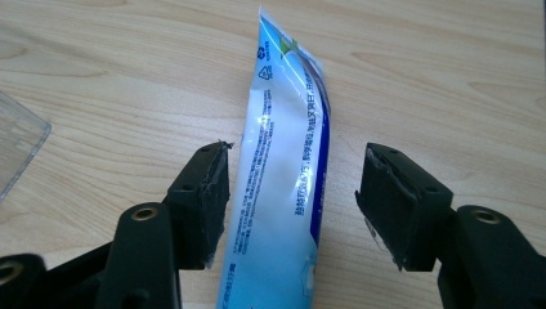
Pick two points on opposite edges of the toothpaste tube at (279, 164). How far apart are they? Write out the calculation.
Real span: about 4.2 cm
Edge pixels: (240, 159), (325, 171)
Apparent span = sqrt((325 - 240)^2 + (171 - 159)^2) = 86 px
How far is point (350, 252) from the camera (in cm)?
14.2
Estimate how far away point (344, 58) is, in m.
0.185
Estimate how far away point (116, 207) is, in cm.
15.3
